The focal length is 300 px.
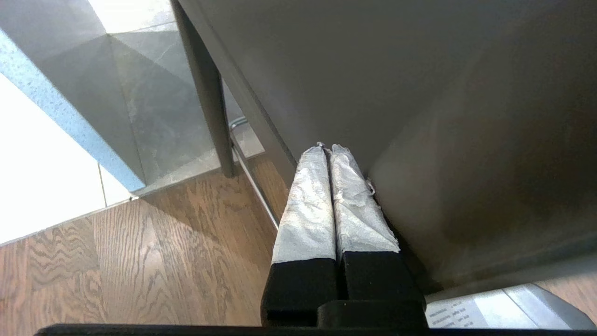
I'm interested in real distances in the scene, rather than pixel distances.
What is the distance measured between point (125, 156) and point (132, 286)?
0.963 ft

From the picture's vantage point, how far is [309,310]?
0.231 feet

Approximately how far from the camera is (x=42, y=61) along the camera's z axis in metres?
0.44

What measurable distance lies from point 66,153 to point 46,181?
86mm

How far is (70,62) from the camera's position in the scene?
0.55 meters

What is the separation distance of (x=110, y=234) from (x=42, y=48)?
17.05 inches

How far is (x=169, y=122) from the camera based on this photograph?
0.88 metres

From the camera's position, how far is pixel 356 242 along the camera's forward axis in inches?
3.46

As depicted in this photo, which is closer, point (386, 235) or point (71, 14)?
point (386, 235)

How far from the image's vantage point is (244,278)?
0.70 m

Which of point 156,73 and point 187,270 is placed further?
point 156,73

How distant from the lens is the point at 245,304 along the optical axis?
67.5cm

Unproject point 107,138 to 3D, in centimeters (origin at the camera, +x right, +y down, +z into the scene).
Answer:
(-38.8, -6.4, 60.8)

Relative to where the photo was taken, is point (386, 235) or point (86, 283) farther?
point (86, 283)

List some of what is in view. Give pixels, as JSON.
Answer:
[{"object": "grey stool", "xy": [419, 116]}]

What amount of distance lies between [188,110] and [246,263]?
1.585 feet

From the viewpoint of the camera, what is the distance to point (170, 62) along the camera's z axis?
982 mm

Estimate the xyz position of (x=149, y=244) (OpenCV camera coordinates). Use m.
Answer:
(-0.358, 0.176, 0.715)
